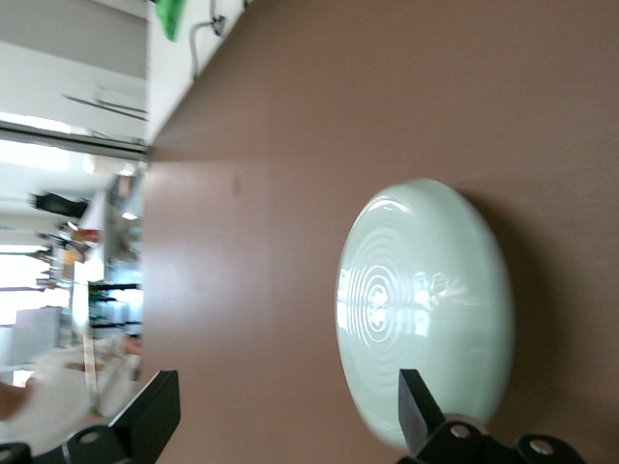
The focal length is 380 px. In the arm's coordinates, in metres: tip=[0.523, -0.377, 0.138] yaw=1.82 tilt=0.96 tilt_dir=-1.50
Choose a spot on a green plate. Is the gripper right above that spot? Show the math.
Green plate: at (427, 308)
Where the gripper would land: (434, 343)
Error right in the picture ≈ -0.005 m
Error up in the picture ≈ 0.021 m
Picture right, in the arm's axes = (cos(yaw), sin(yaw)) = (cos(1.82), sin(1.82)) = (-0.247, 0.969)
Picture up, in the arm's axes = (-sin(yaw), cos(yaw)) = (-0.969, -0.247)
Move = error right * picture right + error up * picture up = -0.005 * (-0.247, 0.969) + 0.021 * (-0.969, -0.247) = (-0.019, -0.010) m
Target = tip + move = (0.523, -0.377) + (-0.019, -0.010) = (0.504, -0.387) m
Distance to move = sqrt((-0.019)^2 + (-0.010)^2) = 0.021 m
Lined up (within 0.02 m)? 0.021 >= 0.02, so no
